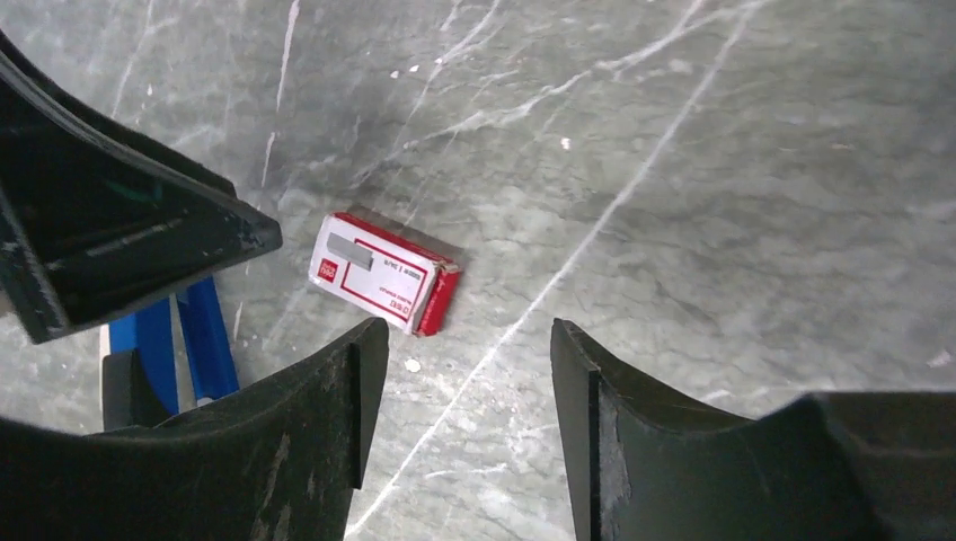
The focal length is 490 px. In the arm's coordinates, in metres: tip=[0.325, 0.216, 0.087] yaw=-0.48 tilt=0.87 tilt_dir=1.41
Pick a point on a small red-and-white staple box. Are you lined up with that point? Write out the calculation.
Small red-and-white staple box: at (370, 267)
Where the gripper would land if it went straight down: (536, 299)
Gap right in the image: about -0.078 m
Gap up in the image: about 0.013 m
Image right, in the arm's axes = (cos(yaw), sin(yaw)) = (cos(-0.48), sin(-0.48)) = (0.887, -0.462)
Image up, in the arm's axes = (-sin(yaw), cos(yaw)) = (0.462, 0.887)
Move = gap right * image right + gap up * image up = -0.078 * (0.887, -0.462) + 0.013 * (0.462, 0.887) = (-0.063, 0.048) m
New position = tip + move = (0.325, 0.216) + (-0.063, 0.048) = (0.262, 0.264) m
Distance to move = sqrt((-0.063)^2 + 0.048^2) = 0.079 m
Lined up (within 0.02 m)? 0.079 >= 0.02, so no
